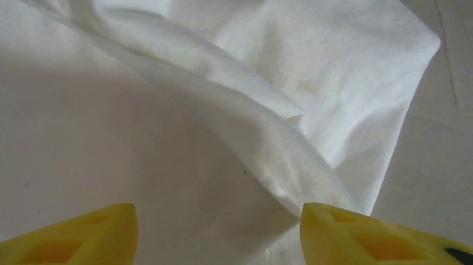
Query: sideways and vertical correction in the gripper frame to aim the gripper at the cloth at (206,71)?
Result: Left by 0.4 cm, up by 3.5 cm.
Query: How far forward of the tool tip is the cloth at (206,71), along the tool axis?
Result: Around 3.6 cm.
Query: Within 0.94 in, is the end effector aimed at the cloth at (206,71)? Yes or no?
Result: No.
